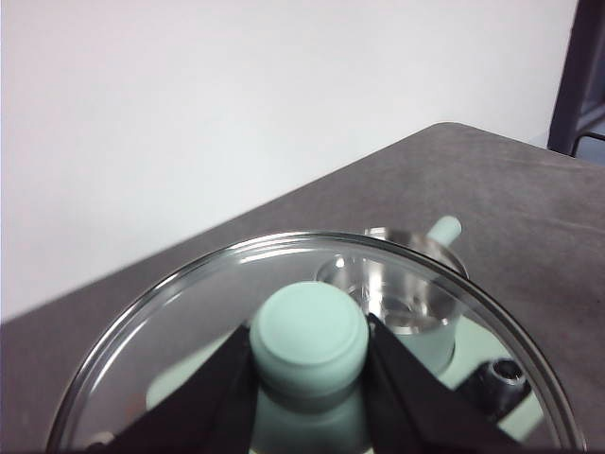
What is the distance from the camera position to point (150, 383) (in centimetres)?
16.3

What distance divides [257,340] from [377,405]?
0.106 feet

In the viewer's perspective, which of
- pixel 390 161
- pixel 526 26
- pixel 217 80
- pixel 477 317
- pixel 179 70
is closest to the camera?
pixel 477 317

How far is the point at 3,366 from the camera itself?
1.839ft

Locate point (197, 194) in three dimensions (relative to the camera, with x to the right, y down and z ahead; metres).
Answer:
(-0.193, -0.057, 0.739)

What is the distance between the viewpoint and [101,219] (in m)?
0.66

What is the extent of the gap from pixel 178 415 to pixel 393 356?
0.05m

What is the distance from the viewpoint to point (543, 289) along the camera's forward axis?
0.60 metres

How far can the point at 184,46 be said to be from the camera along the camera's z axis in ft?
2.04

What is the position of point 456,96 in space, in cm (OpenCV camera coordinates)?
(36.5, -32.8, 107.3)

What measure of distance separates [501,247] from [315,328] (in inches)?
25.58

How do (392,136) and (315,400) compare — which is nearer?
(315,400)

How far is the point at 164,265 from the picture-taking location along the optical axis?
2.337 ft

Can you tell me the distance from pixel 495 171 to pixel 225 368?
34.68 inches

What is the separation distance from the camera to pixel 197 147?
0.70 meters

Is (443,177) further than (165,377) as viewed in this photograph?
Yes

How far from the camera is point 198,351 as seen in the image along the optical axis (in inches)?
6.98

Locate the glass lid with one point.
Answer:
[189,321]
